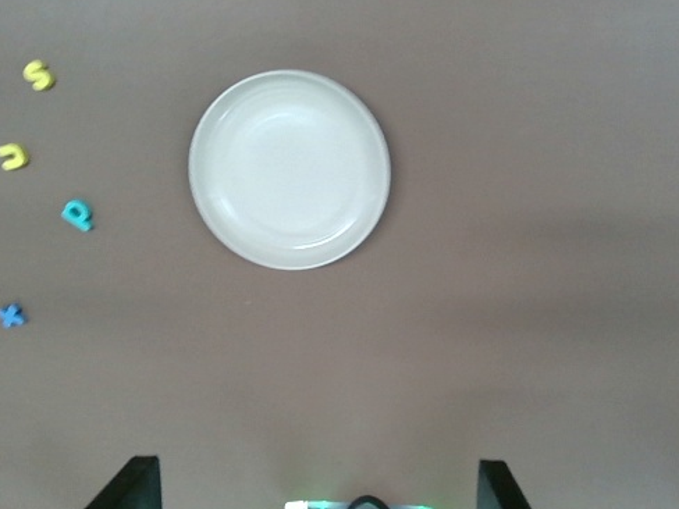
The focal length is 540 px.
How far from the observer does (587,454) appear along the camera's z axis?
65.2cm

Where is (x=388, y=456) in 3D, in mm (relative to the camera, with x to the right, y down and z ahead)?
(63, 257, 671)

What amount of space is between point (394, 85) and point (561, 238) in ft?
0.79

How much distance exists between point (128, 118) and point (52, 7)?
119 mm

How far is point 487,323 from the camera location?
0.61 meters

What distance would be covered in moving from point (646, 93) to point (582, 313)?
0.783ft

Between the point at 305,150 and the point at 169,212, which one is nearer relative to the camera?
the point at 305,150

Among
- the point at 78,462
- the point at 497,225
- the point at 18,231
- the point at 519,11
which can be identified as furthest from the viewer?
the point at 78,462

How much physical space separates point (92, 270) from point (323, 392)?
0.989 feet

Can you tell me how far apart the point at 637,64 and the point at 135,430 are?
0.70 meters

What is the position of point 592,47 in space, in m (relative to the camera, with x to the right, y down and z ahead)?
(0.242, -0.198, 0.512)

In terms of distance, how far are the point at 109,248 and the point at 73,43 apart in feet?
0.69

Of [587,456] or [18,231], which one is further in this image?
[587,456]

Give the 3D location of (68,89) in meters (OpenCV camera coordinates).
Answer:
(-0.272, -0.166, 0.556)

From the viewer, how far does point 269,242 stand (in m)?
0.58

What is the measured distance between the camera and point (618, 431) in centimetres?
64.0

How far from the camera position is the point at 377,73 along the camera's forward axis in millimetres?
532

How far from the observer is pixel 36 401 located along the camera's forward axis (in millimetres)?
677

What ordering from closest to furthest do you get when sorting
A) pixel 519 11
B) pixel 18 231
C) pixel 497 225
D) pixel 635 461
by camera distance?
pixel 519 11 < pixel 497 225 < pixel 18 231 < pixel 635 461

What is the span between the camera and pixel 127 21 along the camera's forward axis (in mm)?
532

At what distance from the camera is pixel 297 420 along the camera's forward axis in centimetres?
66.3

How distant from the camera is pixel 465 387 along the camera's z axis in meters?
0.63

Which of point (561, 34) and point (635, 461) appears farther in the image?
point (635, 461)
